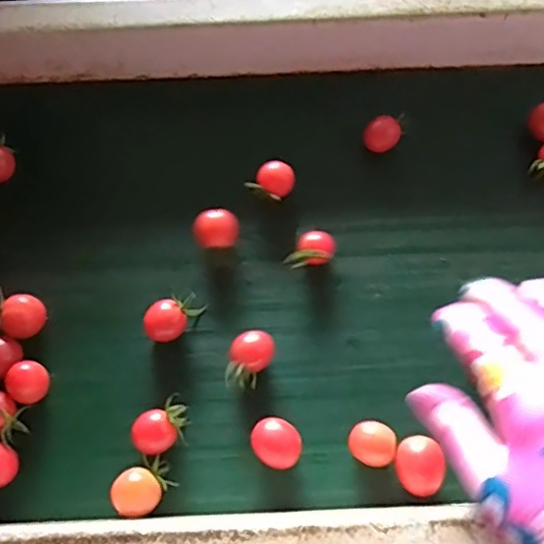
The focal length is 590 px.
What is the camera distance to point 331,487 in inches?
13.54

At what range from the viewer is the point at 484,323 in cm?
30.7

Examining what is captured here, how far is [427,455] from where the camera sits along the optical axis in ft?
1.09

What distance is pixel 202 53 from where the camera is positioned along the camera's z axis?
1.392 feet

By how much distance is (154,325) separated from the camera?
0.36 metres

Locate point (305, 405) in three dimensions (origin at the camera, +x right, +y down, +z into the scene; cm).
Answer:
(2.1, 8.1, 36.4)

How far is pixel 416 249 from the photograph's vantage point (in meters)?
0.40

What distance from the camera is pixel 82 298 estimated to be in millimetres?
386

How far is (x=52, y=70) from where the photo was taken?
0.43 meters

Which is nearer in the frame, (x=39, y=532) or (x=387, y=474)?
(x=39, y=532)

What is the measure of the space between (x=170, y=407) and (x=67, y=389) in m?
0.07

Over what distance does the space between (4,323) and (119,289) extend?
7.2cm

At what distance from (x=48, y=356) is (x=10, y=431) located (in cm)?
4.8

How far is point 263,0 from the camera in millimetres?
409

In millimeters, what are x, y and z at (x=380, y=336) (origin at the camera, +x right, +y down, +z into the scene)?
(68, 40, 375)

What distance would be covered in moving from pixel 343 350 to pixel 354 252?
0.07 meters

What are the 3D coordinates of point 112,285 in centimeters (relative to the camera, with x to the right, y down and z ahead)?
(-10.6, 0.9, 39.1)

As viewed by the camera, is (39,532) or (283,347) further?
(283,347)

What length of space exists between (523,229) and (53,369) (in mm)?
321

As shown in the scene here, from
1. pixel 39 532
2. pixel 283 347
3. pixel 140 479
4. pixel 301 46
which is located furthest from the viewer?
pixel 301 46

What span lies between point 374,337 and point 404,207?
0.308 ft

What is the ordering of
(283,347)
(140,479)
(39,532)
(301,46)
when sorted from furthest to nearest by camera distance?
(301,46), (283,347), (140,479), (39,532)
